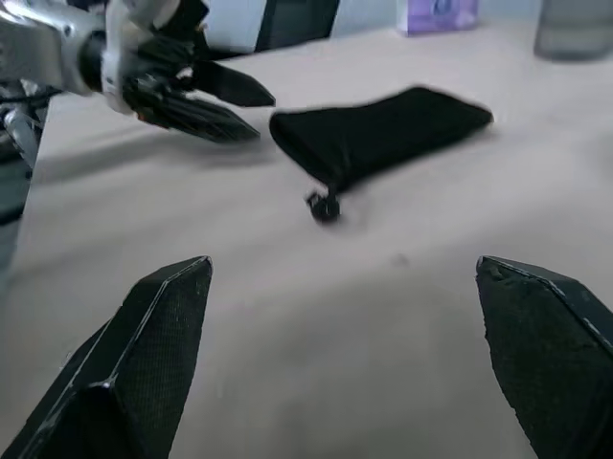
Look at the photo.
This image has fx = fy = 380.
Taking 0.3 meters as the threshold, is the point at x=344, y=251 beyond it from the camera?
no
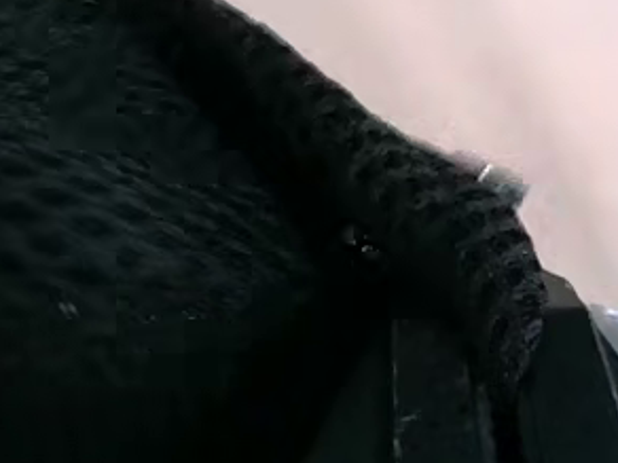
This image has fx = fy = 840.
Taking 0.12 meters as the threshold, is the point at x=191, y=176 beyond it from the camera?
no
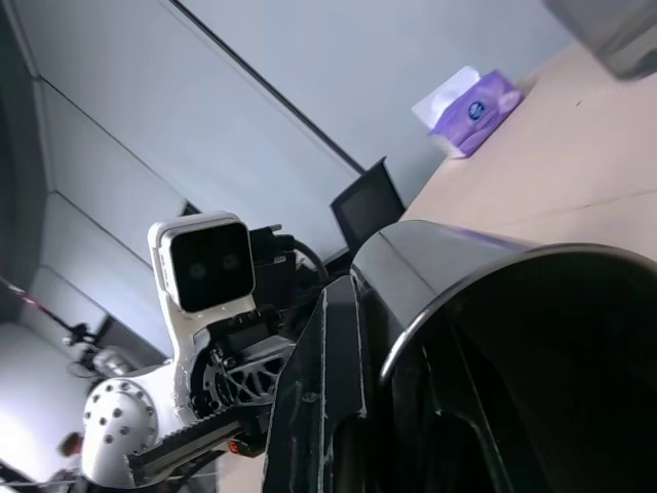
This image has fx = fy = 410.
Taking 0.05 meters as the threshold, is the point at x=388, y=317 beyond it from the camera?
yes
